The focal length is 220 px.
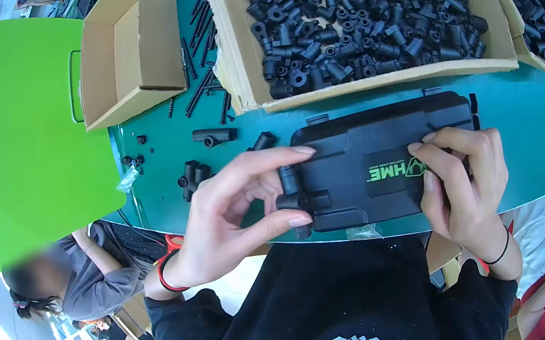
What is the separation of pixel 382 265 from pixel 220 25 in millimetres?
345

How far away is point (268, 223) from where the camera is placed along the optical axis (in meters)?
0.150

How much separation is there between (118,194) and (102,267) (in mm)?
435

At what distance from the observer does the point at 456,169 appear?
94 millimetres

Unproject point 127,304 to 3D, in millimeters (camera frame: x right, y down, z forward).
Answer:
(-488, 471, 502)

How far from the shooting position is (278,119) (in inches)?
8.00

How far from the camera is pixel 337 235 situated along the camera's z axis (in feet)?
0.704

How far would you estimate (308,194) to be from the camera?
179 millimetres

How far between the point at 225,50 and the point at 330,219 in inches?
6.37

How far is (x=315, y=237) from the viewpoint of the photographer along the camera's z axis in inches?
8.77

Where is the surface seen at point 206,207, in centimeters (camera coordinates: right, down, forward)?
(-4.4, 2.6, 14.1)

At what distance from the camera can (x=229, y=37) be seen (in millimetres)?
141

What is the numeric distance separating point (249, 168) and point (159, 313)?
29.2 centimetres

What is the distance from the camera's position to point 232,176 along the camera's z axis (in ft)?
0.455

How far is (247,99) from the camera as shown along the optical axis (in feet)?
0.492

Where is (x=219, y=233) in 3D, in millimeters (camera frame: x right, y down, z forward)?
(-38, 46, 149)
